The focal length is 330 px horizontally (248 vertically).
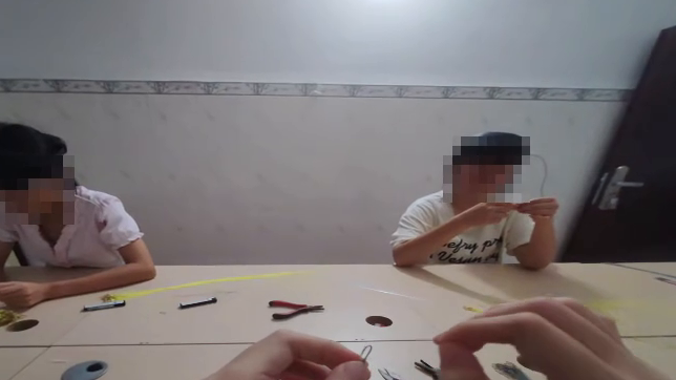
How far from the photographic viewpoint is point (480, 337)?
128 mm

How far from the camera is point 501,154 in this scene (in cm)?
119.0

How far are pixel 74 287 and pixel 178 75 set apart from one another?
155.2cm

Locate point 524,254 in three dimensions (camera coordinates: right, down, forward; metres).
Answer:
(0.568, 0.270, 1.088)

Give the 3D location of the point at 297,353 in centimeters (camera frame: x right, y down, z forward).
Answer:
(-1.5, 8.9, 12.1)

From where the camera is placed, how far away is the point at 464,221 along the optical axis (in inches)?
36.50

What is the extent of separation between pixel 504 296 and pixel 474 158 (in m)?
0.570

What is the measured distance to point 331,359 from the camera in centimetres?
12.3

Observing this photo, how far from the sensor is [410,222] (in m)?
1.212

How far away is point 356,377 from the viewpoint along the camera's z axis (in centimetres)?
11.2

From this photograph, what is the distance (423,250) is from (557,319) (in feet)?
3.073

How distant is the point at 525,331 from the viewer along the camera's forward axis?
0.397 ft

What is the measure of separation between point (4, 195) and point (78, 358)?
0.571m

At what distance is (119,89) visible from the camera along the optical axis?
1811 mm

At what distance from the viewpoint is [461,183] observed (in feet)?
3.838

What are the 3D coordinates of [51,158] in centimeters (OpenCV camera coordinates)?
(-68.1, -10.6, 75.9)
